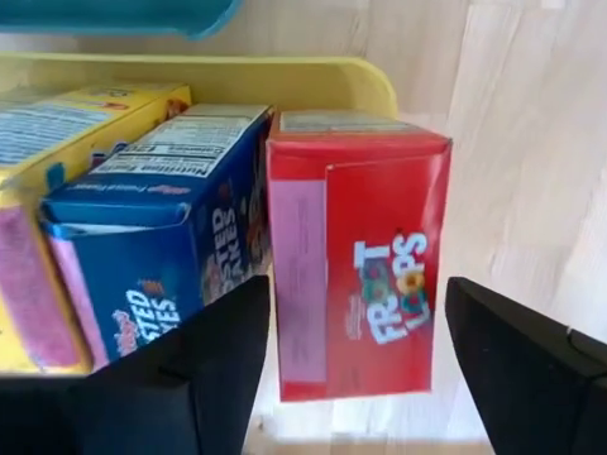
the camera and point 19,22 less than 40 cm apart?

yes

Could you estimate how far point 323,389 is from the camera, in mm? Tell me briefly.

The estimated depth of point 323,389 from the camera is 116 mm.

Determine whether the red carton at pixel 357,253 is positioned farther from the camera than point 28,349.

no

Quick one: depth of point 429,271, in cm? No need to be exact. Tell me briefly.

The distance from the camera to point 429,271 is 10 cm.

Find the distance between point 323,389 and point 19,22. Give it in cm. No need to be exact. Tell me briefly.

As the crow flies, point 323,389 to point 19,22 is 20 cm.

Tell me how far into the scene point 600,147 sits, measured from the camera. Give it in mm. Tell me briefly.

In this image, the depth of point 600,147 is roughly 220 mm.

